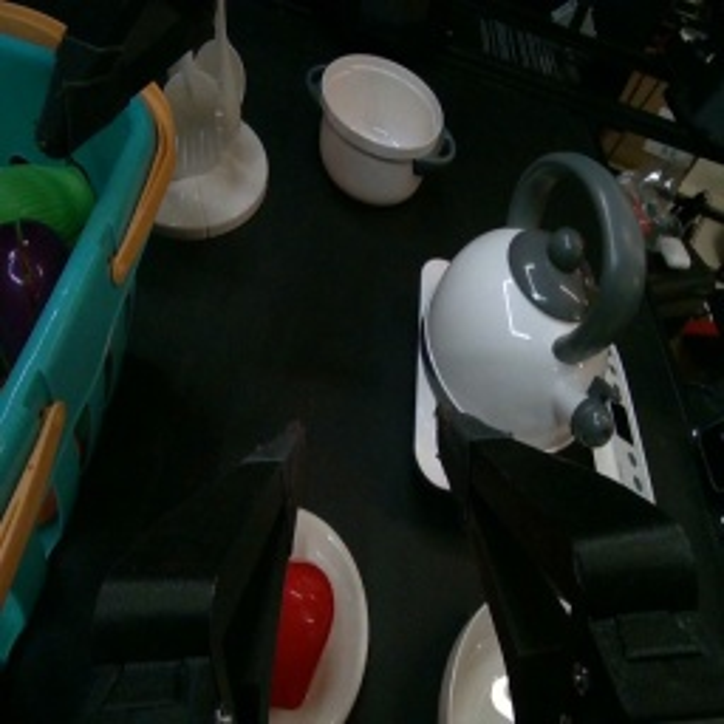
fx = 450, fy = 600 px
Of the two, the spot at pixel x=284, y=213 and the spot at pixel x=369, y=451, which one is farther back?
The spot at pixel x=284, y=213.
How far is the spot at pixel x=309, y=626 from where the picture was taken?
8.1 inches.
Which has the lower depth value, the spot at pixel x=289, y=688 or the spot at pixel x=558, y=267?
The spot at pixel x=289, y=688.
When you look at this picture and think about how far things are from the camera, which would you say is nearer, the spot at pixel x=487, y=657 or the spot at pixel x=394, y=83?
The spot at pixel x=487, y=657.
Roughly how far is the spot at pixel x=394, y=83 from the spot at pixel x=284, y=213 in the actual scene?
6.2 inches.
